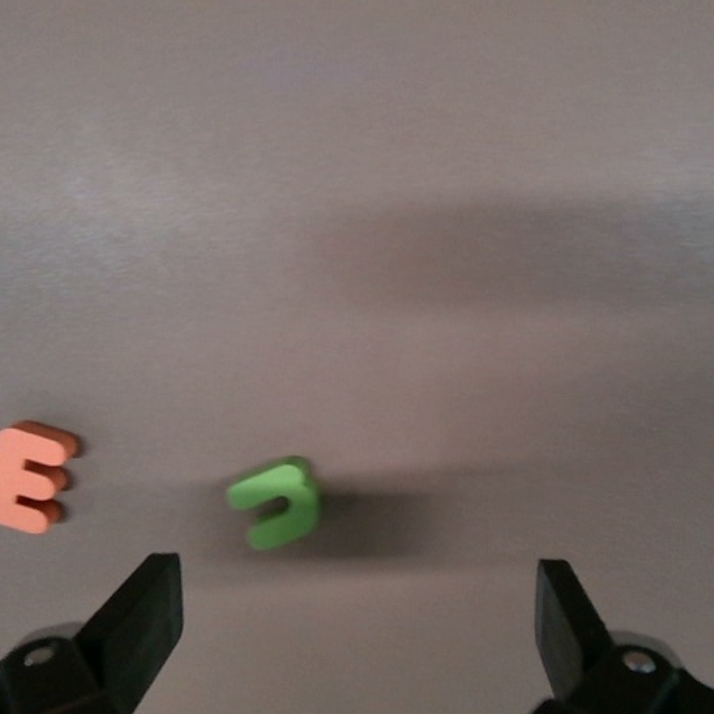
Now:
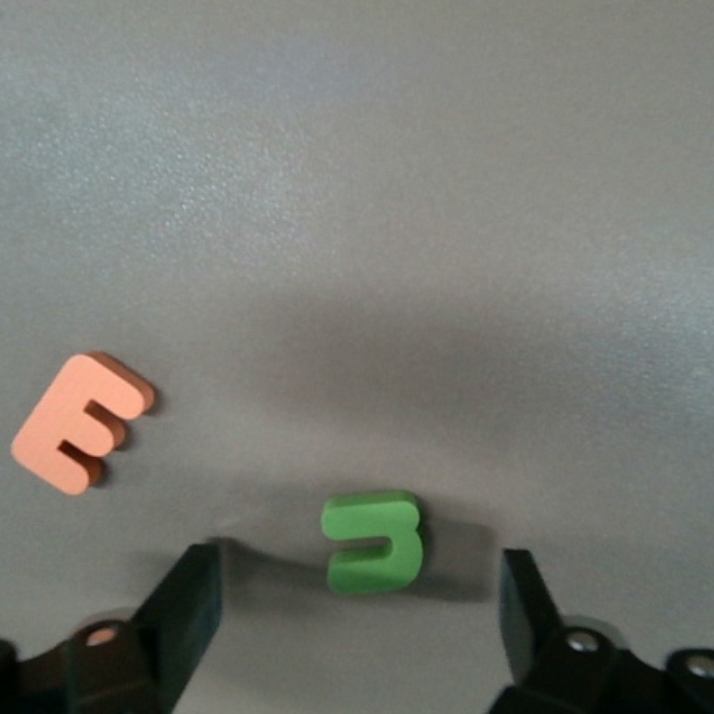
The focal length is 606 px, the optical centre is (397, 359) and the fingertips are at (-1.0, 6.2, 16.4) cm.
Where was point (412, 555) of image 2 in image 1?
[308, 505]
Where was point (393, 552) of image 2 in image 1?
[293, 507]
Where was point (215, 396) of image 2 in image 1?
[125, 428]
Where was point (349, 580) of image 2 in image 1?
[266, 537]
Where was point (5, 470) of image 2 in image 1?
out of view
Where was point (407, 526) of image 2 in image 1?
[295, 482]
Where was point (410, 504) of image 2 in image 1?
[292, 465]
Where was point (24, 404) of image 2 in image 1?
out of view
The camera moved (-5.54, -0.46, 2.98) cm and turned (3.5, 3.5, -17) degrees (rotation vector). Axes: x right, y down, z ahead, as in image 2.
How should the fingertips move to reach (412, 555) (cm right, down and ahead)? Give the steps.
In image 1: (308, 505)
Lens distortion: small
With the camera's turn undone = (308, 505) rotated by (-3.5, -3.5, 17) degrees = (223, 507)
Parallax in x = 223 − 412 = -189 px
Pixels from centre = 223 − 397 = -174 px
Depth = (focal length × move right − pixels from centre × move ahead) ÷ parallax = (606 × (-5.54) − (-174) × 2.98) ÷ (-189) = (-3357.24 − (-518.52)) ÷ (-189) = -2838.72 ÷ (-189) = 15.0 cm
Right of the camera = (x − centre x) × depth ÷ focal length = (412 − 397) × 15.0 ÷ 606 = 0.4 cm
Down from the camera = (y − centre y) × depth ÷ focal length = (555 − 359) × 15.0 ÷ 606 = 4.9 cm
Offset = (right, down, depth) − fingertips = (0.4, 4.9, 15.0) − (-1.0, 6.2, 16.4) = (1.4, -1.3, -1.4) cm
Between the fingers? maybe
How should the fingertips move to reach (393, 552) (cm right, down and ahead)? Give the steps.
In image 1: (293, 507)
Lens distortion: small
With the camera's turn undone = (293, 507) rotated by (-3.5, -3.5, 17) degrees = (207, 505)
Parallax in x = 207 − 393 = -186 px
Pixels from centre = 207 − 397 = -190 px
Depth = (focal length × move right − pixels from centre × move ahead) ÷ parallax = (606 × (-5.54) − (-190) × 2.98) ÷ (-186) = (-3357.24 − (-566.2)) ÷ (-186) = -2791.04 ÷ (-186) = 15.0 cm
Right of the camera = (x − centre x) × depth ÷ focal length = (393 − 397) × 15.0 ÷ 606 = -0.1 cm
Down from the camera = (y − centre y) × depth ÷ focal length = (552 − 359) × 15.0 ÷ 606 = 4.8 cm
Offset = (right, down, depth) − fingertips = (-0.1, 4.8, 15.0) − (-1.0, 6.2, 16.4) = (0.9, -1.4, -1.4) cm
Between the fingers? maybe
